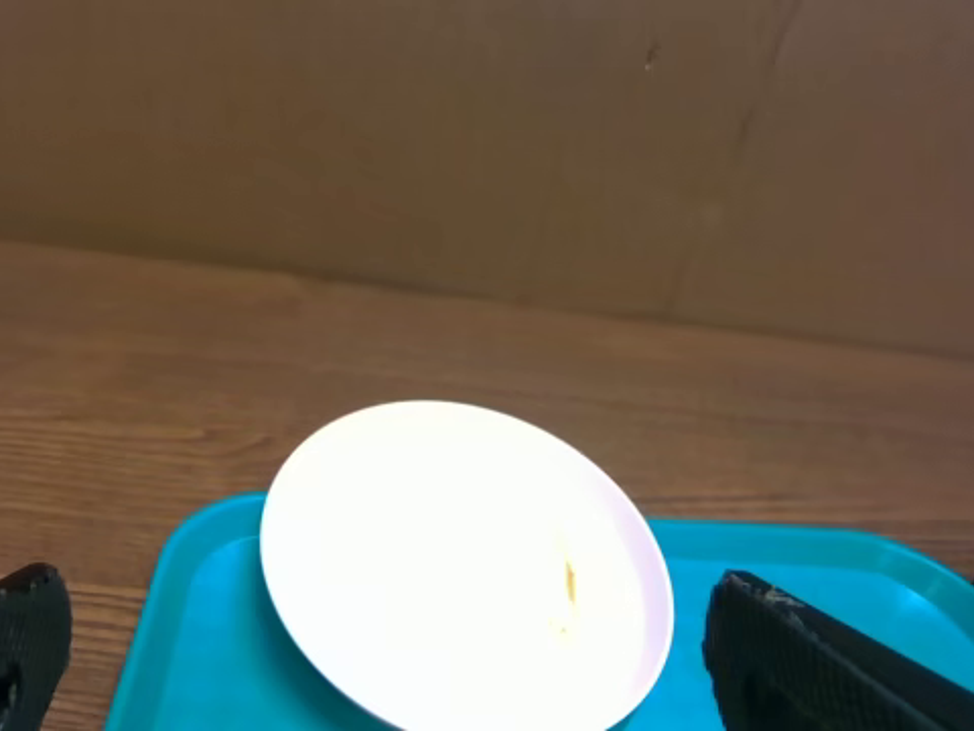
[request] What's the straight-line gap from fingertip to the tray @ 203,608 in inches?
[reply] ~8.5 inches.
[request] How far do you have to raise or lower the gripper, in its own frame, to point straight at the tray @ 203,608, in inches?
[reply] 5.7 inches down.
